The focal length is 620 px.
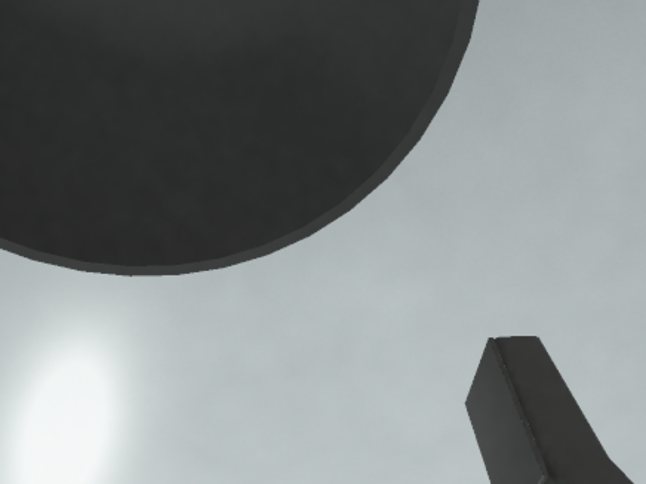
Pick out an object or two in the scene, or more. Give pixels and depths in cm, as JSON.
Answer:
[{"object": "bowl", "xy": [132, 40], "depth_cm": 12.4}]

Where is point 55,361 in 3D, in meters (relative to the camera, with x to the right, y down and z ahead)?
(-0.084, 0.038, 0.191)

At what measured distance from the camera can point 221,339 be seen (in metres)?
0.193

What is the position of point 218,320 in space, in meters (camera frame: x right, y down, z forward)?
(-0.032, 0.024, 0.187)

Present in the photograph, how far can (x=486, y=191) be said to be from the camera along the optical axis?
168 millimetres

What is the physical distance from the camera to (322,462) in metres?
0.245

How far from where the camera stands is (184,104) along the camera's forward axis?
13.5 cm

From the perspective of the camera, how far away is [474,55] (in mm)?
142

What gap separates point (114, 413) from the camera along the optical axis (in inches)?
8.31

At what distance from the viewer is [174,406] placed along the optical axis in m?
0.212

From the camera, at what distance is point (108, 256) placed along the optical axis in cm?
13.2

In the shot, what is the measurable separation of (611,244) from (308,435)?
0.398 feet

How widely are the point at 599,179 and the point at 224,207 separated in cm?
10.0
